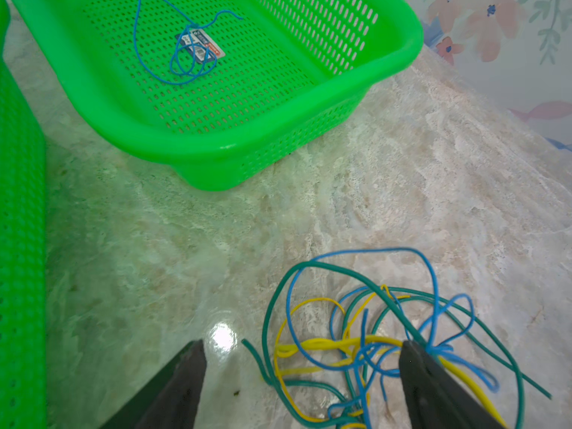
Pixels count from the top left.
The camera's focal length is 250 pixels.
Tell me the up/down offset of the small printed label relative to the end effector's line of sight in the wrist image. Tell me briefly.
Just 11.9 centimetres up.
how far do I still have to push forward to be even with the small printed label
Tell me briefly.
Around 29.3 centimetres forward.
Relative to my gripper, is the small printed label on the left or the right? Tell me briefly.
My answer: left.
